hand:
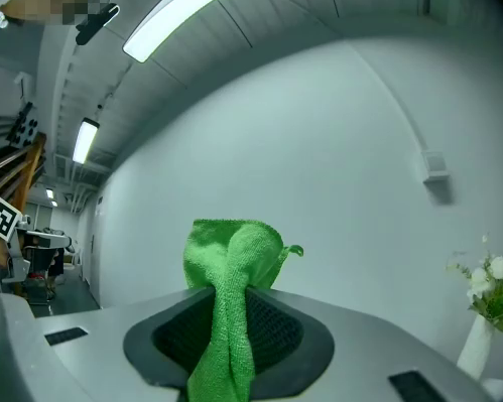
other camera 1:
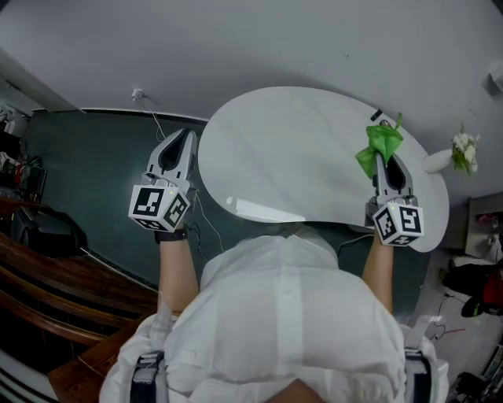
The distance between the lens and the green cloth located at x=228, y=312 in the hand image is 88 mm.
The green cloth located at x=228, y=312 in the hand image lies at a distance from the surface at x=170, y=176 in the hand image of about 1004 mm.
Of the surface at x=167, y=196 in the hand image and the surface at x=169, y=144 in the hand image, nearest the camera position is the surface at x=167, y=196 in the hand image.
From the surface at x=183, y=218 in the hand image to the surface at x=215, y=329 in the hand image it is 766 mm.
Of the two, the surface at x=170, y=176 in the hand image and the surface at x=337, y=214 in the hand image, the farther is the surface at x=170, y=176 in the hand image.
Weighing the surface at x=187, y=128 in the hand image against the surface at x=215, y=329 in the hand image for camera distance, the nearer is the surface at x=215, y=329 in the hand image.
